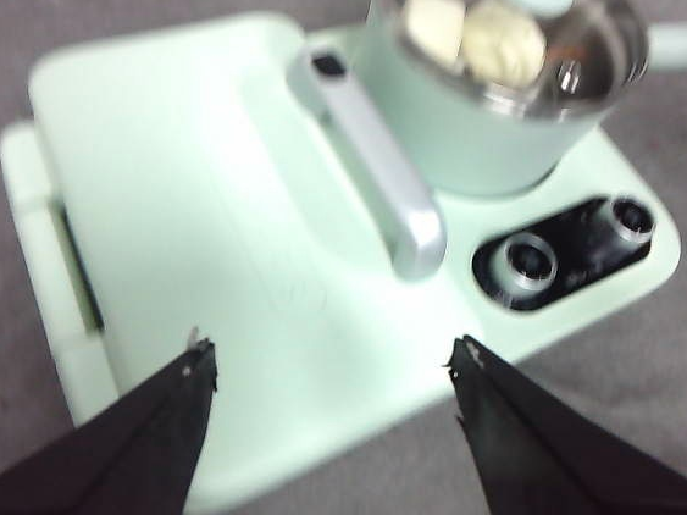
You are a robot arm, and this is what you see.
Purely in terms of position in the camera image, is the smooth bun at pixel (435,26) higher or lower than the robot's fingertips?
The smooth bun at pixel (435,26) is higher in the camera image.
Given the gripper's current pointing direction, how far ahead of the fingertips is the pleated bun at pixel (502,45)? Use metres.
Looks like 0.244 metres.
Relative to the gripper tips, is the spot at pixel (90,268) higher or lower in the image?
The spot at pixel (90,268) is higher in the image.
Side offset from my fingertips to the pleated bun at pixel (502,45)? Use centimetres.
That's 9.8 centimetres to the right.
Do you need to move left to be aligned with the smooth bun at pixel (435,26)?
nope
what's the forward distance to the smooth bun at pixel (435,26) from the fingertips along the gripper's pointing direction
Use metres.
I'd say 0.235 metres.
